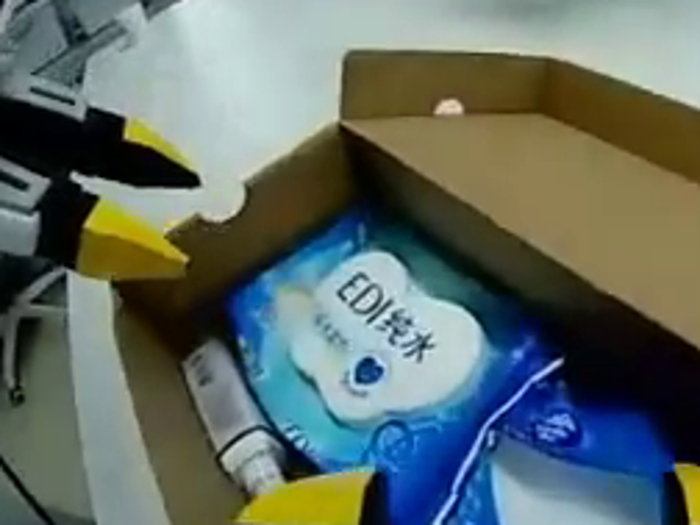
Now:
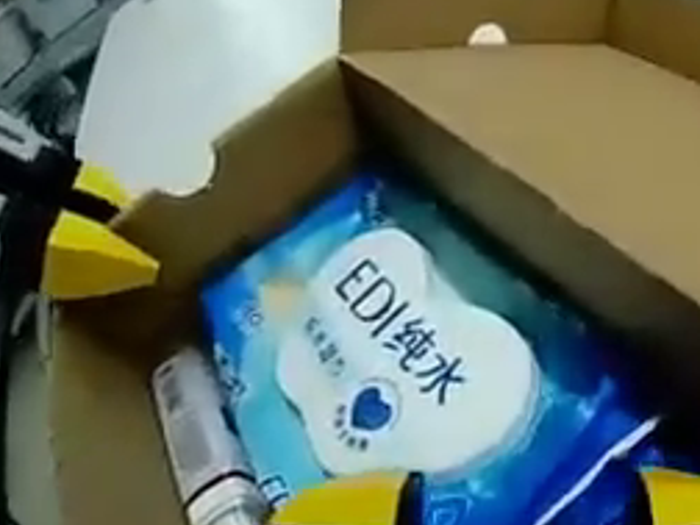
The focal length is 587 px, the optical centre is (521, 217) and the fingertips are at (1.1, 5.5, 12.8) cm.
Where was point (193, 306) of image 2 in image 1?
[218, 308]
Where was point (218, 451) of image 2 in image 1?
[245, 412]
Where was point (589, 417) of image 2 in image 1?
[517, 360]
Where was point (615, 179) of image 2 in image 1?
[537, 211]
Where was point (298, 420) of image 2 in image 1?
[311, 385]
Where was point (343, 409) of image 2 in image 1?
[347, 373]
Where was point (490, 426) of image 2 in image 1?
[453, 376]
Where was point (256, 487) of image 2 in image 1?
[277, 436]
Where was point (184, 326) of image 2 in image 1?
[210, 321]
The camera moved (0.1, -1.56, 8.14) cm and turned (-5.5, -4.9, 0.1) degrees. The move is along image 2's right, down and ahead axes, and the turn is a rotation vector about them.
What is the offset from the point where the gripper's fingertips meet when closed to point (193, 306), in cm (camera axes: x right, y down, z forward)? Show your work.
Same point in image 1: (218, 308)
Lens distortion: large, but it has little effect on this depth
Without the rotation = (218, 308) rotated by (5.5, 4.9, -0.1) degrees = (282, 249)
Disparity in x = 282 - 193 = 89 px
Pixels from centre = 282 - 521 = -239 px
Depth = (focal length * move right - pixels from centre * move ahead) / disparity = (587 * 0.1 - (-239) * 8.14) / 89 = (58.7 - (-1945.46)) / 89 = 2004.16 / 89 = 22.5 cm
Right of the camera ~ -14.3 cm
Down from the camera ~ 3.9 cm
Offset = (right, down, depth) - fingertips = (-14.3, 3.9, 22.5) - (1.1, 5.5, 12.8) = (-15.4, -1.6, 9.7) cm
Is that point where the fingertips would close? no
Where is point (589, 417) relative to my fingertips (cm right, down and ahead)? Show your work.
Same point in image 1: (517, 360)
Lens distortion: small
Without the rotation = (517, 360) rotated by (5.5, 4.9, -0.1) degrees = (567, 302)
Disparity in y = 302 - 417 = -115 px
Pixels from centre = 302 - 217 = 85 px
Depth = (focal length * move down - pixels from centre * move ahead) / disparity = (587 * (-1.56) - 85 * 8.14) / (-115) = (-915.72 - 691.9) / (-115) = -1607.62 / (-115) = 14.0 cm
Right of the camera ~ 1.7 cm
Down from the camera ~ 5.0 cm
Offset = (right, down, depth) - fingertips = (1.7, 5.0, 14.0) - (1.1, 5.5, 12.8) = (0.6, -0.5, 1.2) cm
Is that point where the fingertips would close? maybe
